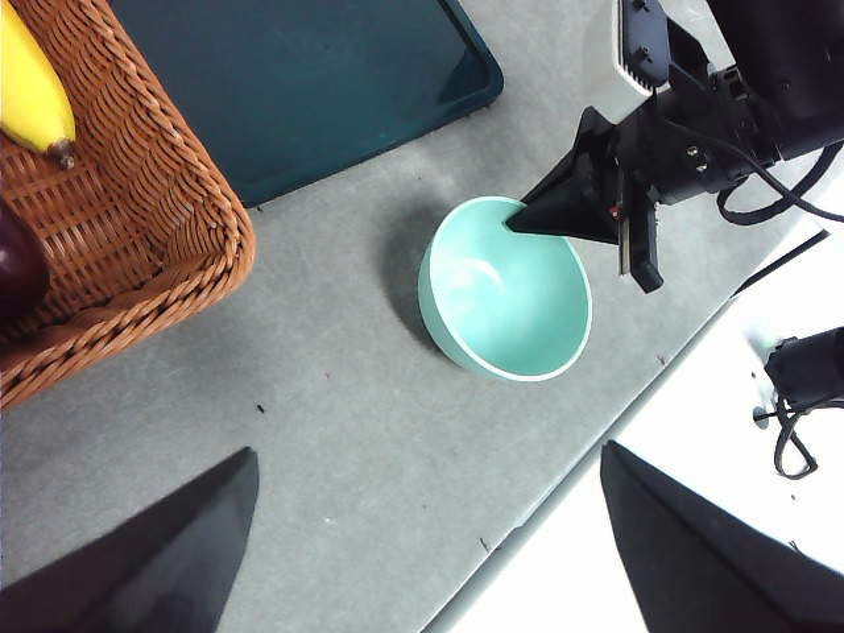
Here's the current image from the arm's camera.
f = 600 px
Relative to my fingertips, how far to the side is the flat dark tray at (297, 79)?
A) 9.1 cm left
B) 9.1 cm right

A) 9.1 cm left

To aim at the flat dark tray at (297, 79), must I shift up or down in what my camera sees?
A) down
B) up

B) up

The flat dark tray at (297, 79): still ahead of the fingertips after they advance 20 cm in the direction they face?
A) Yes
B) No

A) Yes

